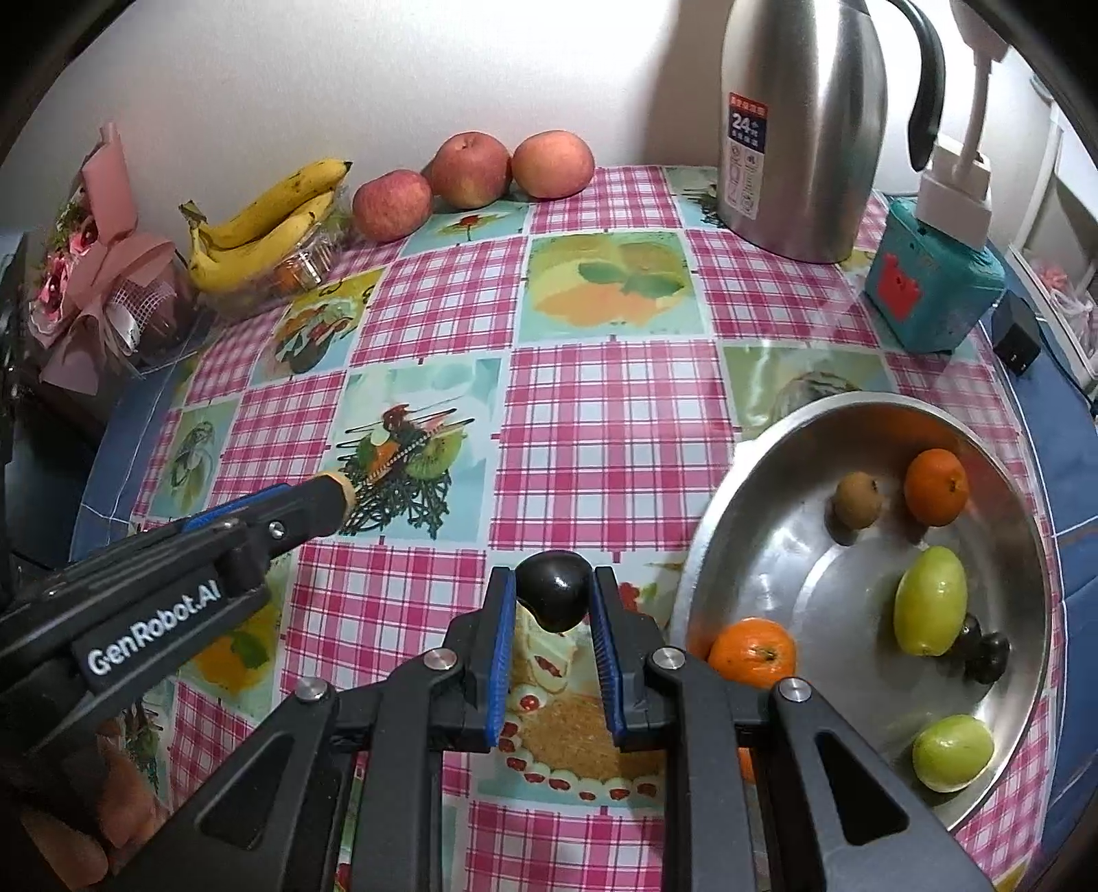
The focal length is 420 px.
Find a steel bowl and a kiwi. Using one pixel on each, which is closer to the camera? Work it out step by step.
Steel bowl: at (772, 552), depth ≈ 17.1 cm
Kiwi: at (432, 462), depth ≈ 22.6 cm
Comparison: 17.1 < 22.6
Closer: steel bowl
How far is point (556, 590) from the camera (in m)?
0.12
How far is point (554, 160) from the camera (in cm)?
28.3
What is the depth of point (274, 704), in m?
0.18
